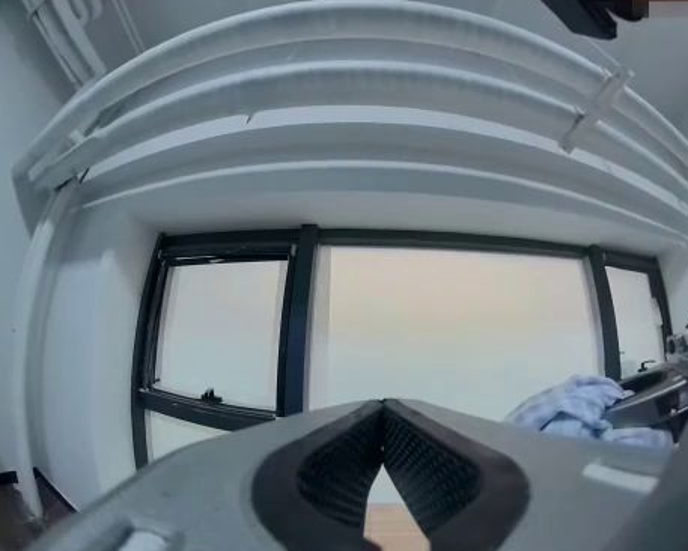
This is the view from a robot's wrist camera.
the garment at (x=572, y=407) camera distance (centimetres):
12
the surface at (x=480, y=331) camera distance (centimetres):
92
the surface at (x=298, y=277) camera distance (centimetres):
100
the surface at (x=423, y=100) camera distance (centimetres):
62
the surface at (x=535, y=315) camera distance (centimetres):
90
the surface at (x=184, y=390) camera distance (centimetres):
98
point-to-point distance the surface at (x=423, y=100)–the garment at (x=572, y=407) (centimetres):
86
